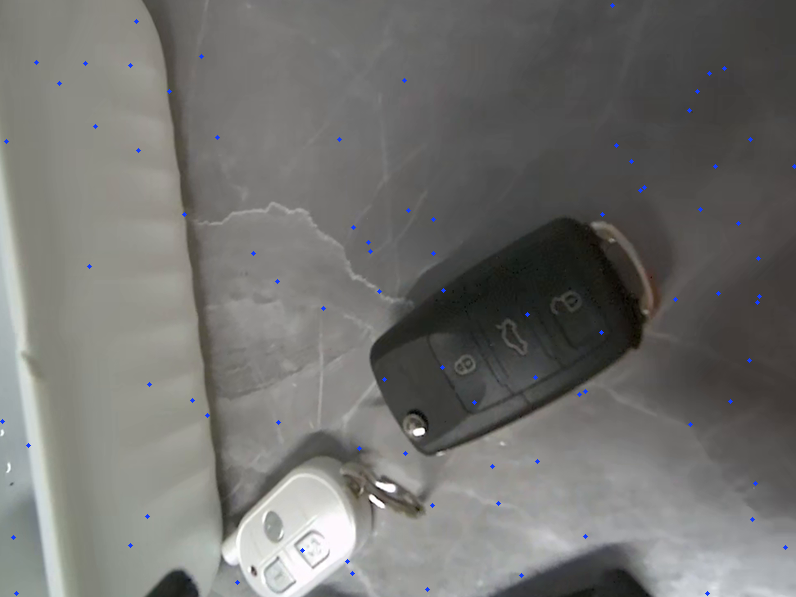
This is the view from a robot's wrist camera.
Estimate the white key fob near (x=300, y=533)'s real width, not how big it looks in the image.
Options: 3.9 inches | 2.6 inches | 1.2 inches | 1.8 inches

1.2 inches

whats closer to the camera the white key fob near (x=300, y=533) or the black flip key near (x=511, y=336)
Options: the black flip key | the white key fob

the black flip key

